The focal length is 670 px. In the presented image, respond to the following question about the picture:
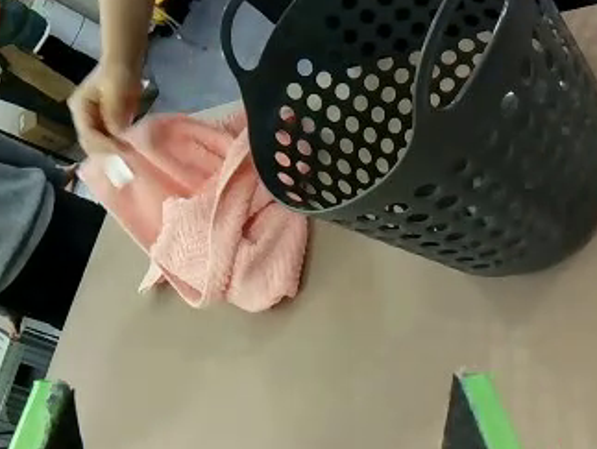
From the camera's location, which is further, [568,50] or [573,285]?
[573,285]

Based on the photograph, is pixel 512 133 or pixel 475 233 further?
pixel 475 233

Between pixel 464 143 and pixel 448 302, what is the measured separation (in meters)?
0.237

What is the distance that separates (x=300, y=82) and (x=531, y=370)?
0.292 metres

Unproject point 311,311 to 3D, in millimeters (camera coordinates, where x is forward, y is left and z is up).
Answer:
(699, -14, -91)

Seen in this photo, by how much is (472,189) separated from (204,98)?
10.096 feet

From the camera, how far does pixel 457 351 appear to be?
537mm

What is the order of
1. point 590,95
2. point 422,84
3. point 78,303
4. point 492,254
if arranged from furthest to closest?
1. point 78,303
2. point 492,254
3. point 590,95
4. point 422,84

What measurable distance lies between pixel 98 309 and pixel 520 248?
2.751 feet

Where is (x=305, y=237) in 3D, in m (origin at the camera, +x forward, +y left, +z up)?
(0.753, -0.009, -0.015)

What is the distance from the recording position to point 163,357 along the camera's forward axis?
88.9 centimetres

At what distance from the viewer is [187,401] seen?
79.8 cm

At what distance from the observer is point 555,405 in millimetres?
449

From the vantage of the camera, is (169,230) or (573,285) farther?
(169,230)

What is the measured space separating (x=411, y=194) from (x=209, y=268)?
1.379 feet

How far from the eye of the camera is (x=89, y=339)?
43.44 inches

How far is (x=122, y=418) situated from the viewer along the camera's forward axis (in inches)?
35.49

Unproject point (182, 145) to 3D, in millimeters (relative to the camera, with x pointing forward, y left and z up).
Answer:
(870, 153, 105)

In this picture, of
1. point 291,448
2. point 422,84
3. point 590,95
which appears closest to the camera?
point 422,84

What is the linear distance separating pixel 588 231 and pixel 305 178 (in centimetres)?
22.7

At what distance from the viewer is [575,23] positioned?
1.871 feet

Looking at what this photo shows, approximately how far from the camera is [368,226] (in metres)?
0.430

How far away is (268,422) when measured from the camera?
2.211ft
